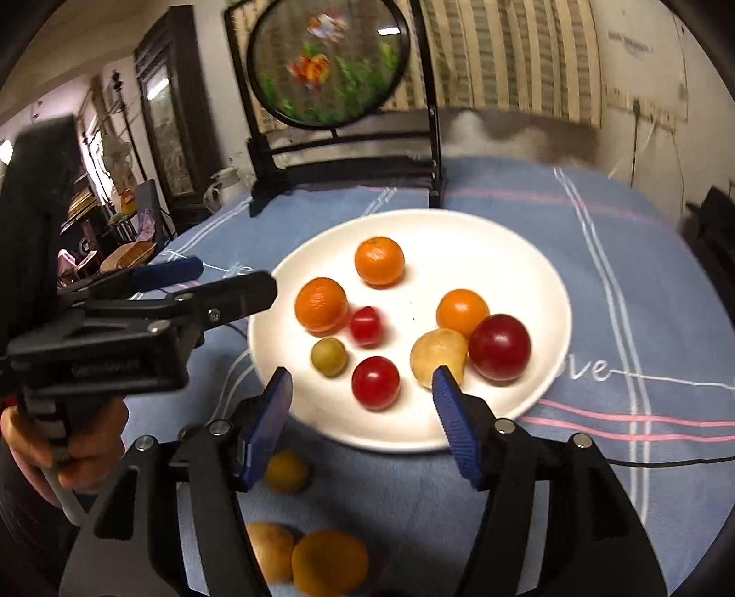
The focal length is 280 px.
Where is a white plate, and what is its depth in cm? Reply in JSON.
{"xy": [450, 249], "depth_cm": 27.7}
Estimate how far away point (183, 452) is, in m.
0.063
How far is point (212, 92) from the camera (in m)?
1.078
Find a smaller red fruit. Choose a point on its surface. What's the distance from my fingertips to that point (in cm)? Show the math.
Where the fingertips would meet: at (366, 377), depth ~ 12.9 cm
Smaller red fruit: at (366, 328), depth ~ 19.7 cm
Forward = object depth - fingertip depth = 19.7 - 12.9 = 6.8 cm
Right of the fingertips ~ 0.1 cm
Down from the fingertips ~ -1.7 cm
Distance = sqrt(forward**2 + right**2 + down**2) = sqrt(6.8**2 + 0.1**2 + (-1.7)**2) = 7.0 cm
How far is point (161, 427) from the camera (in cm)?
17.9
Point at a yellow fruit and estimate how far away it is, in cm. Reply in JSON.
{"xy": [287, 473], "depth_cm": 13.4}
